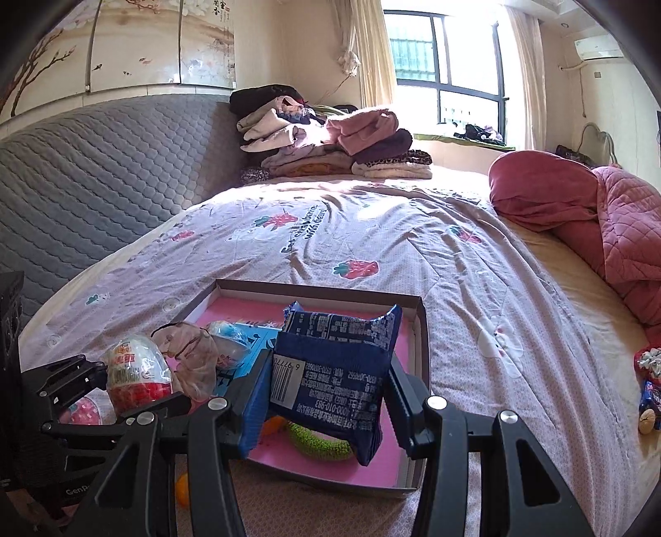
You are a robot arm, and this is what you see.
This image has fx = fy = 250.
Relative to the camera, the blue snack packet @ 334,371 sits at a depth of 0.096 meters.
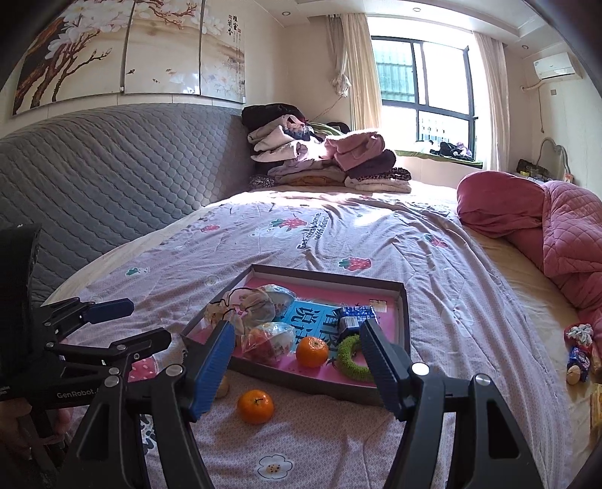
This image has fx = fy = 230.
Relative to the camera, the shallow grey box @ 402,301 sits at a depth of 0.357 meters.
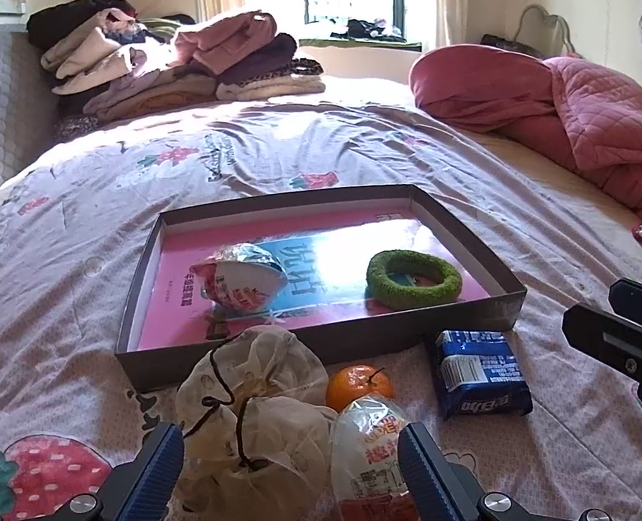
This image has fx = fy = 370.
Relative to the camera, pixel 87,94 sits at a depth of 1.055 meters.
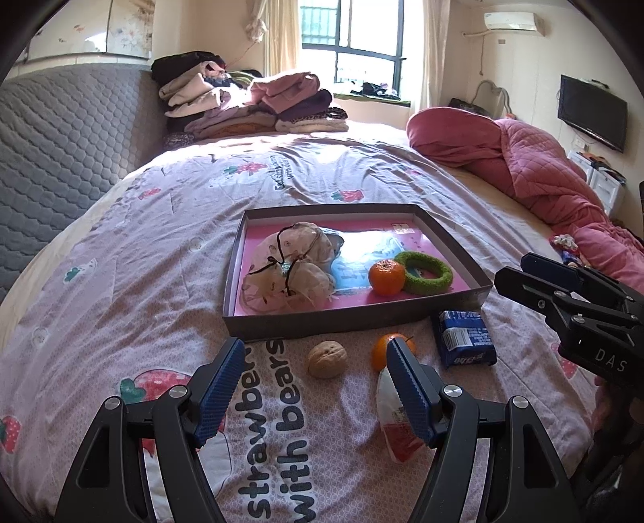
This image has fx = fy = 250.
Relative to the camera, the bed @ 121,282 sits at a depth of 0.270 meters.
